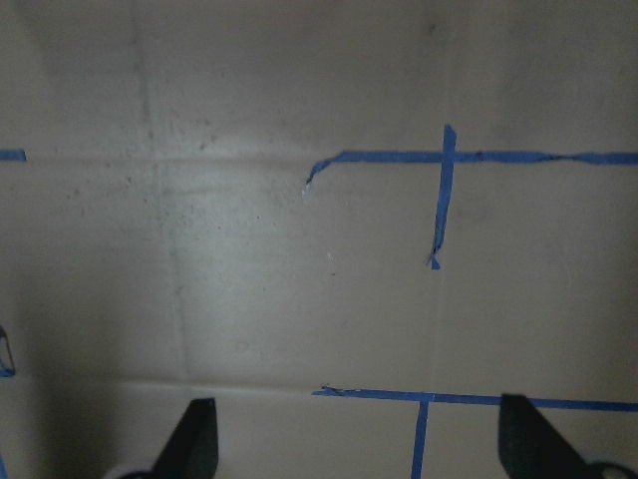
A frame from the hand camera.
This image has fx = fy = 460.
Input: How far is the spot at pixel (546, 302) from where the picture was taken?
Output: about 41.8 centimetres
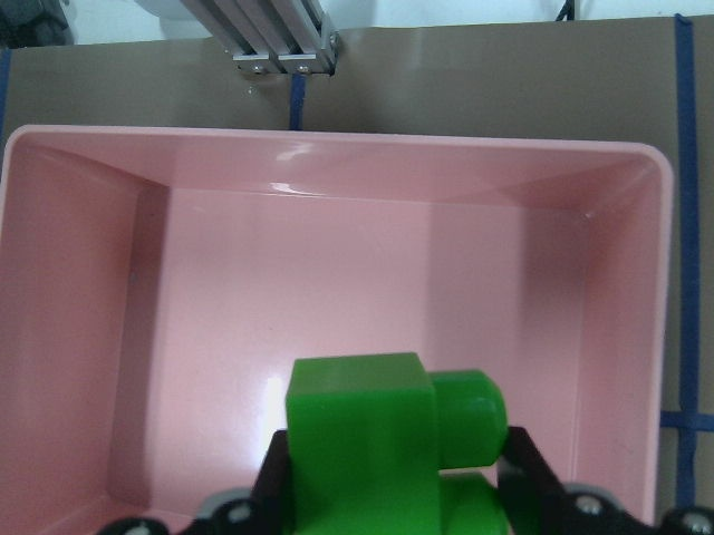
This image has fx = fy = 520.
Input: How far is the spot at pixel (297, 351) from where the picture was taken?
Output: about 33.7 centimetres
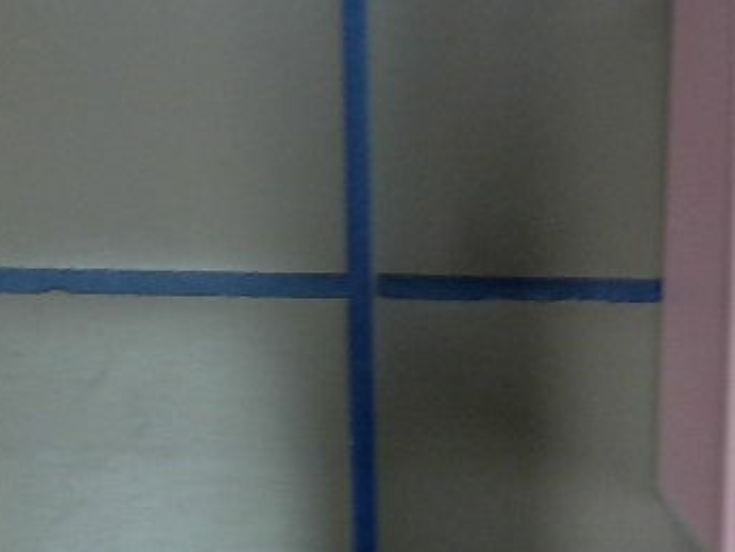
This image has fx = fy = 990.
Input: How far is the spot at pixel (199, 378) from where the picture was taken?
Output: about 40.6 centimetres
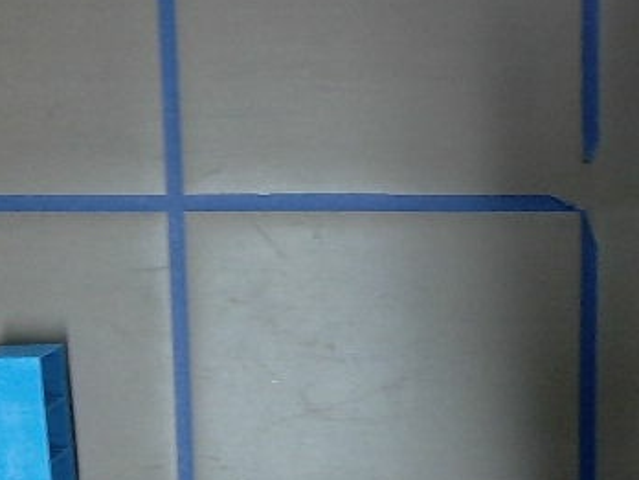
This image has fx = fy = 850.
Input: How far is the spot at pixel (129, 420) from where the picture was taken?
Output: about 52.7 centimetres
